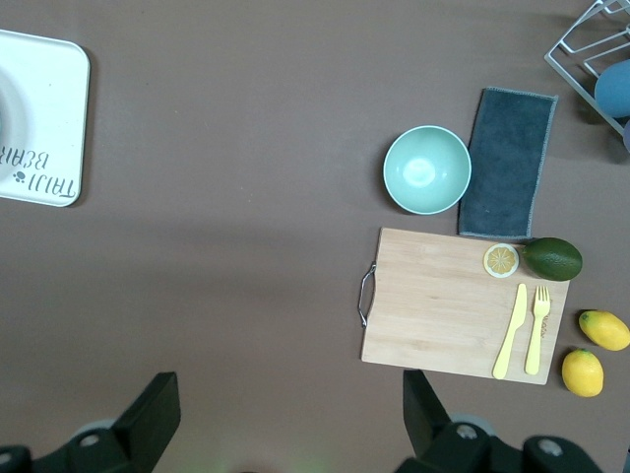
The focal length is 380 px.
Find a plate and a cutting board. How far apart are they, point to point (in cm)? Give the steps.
Plate: pixel (44, 71), depth ≈ 61.2 cm
Cutting board: pixel (438, 317), depth ≈ 64.6 cm
Gap in the image plane ≈ 76.5 cm
Depth gap = 64.6 − 61.2 = 3.4 cm
Distance = √(gap in the image plane² + depth gap²) = √(76.5² + 3.4²) = 76.6 cm
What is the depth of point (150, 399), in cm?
12.5
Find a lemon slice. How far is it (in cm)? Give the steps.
Location: (502, 255)
Edges: (483, 260), (518, 260)
Size in pixels = 518 − 483 = 35 px
True size ≈ 5.7 cm
Depth = focal length × true size ÷ size in pixels = 380 × 5.7 ÷ 35 = 61.9 cm
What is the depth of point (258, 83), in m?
0.61
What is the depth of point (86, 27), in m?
0.60
